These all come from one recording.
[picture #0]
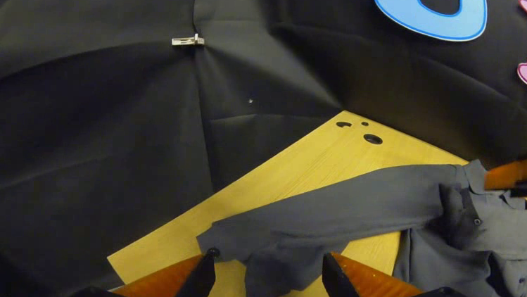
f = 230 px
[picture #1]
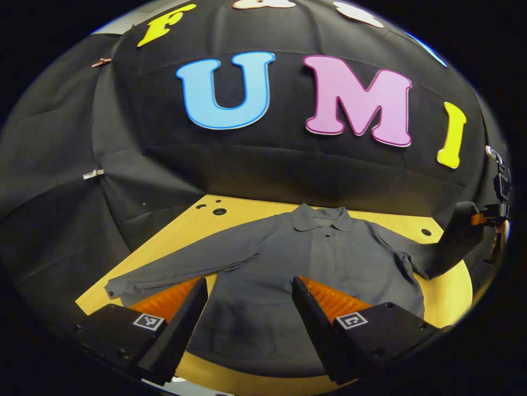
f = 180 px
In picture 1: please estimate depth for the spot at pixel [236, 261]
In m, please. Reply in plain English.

The depth of the spot at pixel [236, 261] is 0.40 m.

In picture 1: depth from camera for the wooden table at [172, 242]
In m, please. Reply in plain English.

The camera's distance to the wooden table at [172, 242] comes out to 0.47 m.

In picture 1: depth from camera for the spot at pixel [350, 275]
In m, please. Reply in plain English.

The camera is separated from the spot at pixel [350, 275] by 0.34 m.

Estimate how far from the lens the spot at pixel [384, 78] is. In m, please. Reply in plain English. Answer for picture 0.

The camera sees the spot at pixel [384, 78] at a depth of 0.52 m.

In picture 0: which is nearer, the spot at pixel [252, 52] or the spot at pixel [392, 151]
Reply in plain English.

The nearer to the camera, of the spot at pixel [252, 52] and the spot at pixel [392, 151], is the spot at pixel [392, 151].

